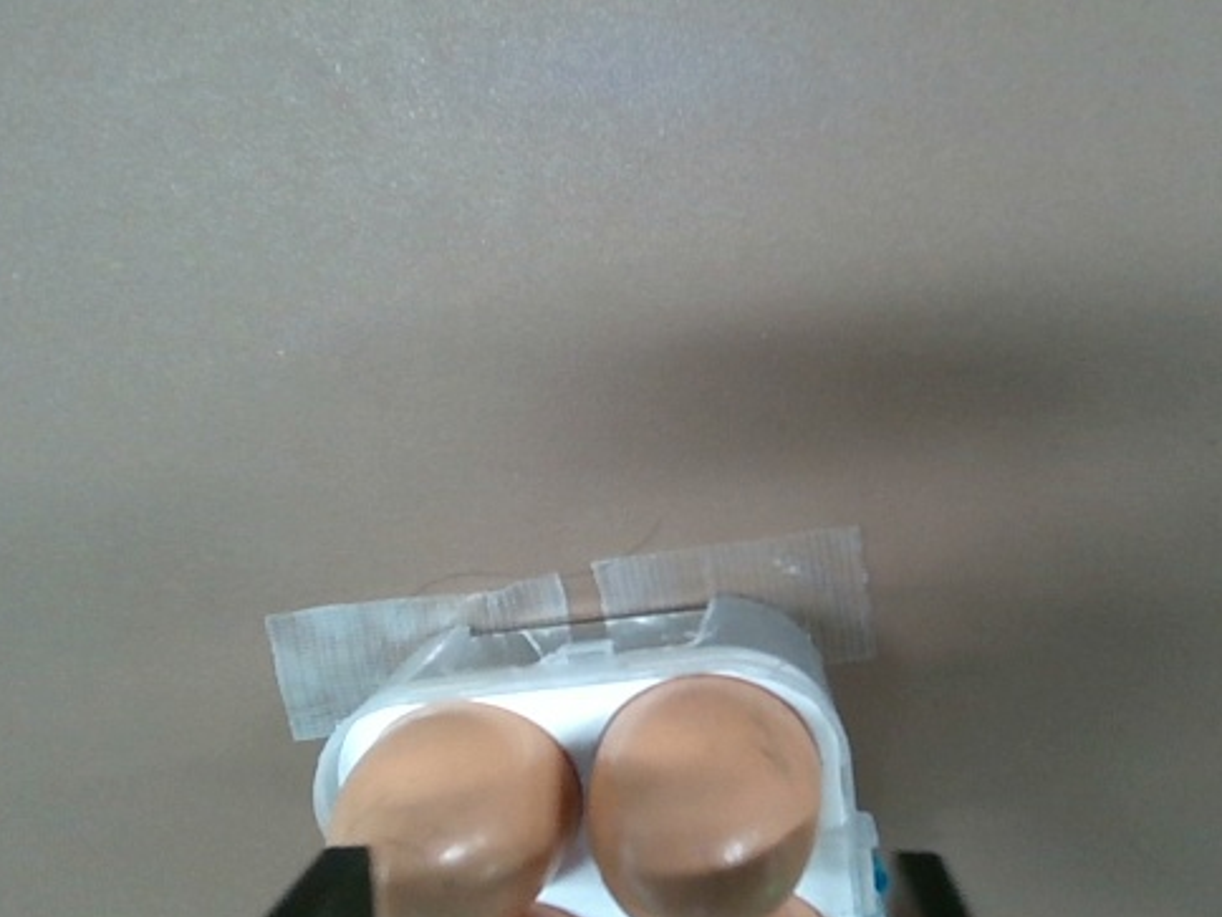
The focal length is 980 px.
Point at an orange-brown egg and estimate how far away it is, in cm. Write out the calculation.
Pixel: (695, 802)
Endpoints: (587, 805), (819, 805)
Apparent size = 819 − 587 = 232 px
True size ≈ 3.7 cm
Distance from the camera = focal length × true size / apparent size = 980 × 3.7 / 232 = 15.6 cm
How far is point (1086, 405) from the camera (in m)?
0.196
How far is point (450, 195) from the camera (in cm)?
19.0
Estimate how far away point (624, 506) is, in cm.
20.6
